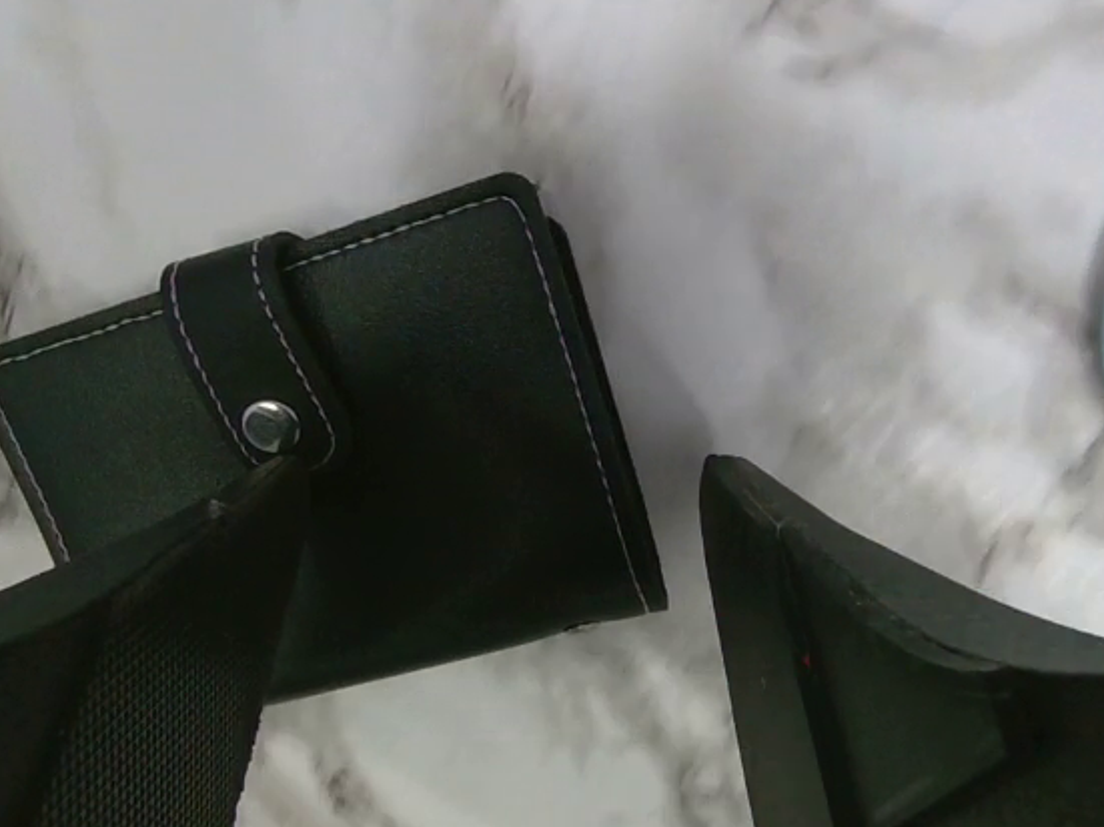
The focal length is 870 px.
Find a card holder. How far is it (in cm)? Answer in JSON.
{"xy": [391, 331], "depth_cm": 14.0}
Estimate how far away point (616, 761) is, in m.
0.168
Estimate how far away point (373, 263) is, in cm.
13.8
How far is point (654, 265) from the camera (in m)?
0.147
